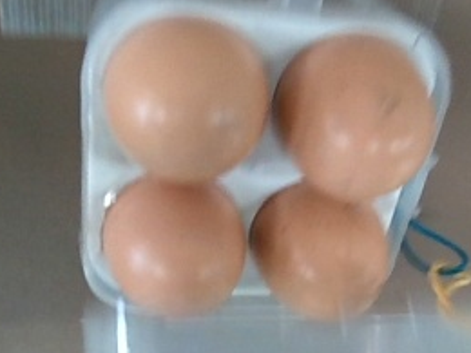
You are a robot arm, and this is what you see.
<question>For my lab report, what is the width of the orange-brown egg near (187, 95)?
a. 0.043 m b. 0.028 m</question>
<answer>a. 0.043 m</answer>
